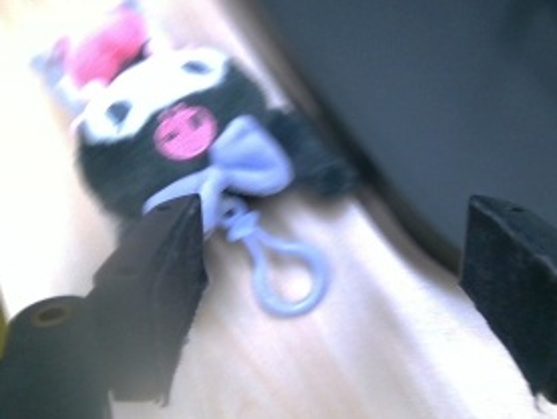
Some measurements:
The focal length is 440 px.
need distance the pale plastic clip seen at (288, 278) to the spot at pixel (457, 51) I'd say 12.7 centimetres.
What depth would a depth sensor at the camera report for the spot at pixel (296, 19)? That's 20.9 centimetres.
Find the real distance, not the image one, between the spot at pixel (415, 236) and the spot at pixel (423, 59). 8.4 centimetres
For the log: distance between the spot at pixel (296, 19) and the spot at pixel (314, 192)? I get 8.9 centimetres.
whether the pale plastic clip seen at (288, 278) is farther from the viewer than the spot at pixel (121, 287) Yep.
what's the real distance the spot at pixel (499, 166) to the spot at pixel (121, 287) I'd say 15.9 centimetres.
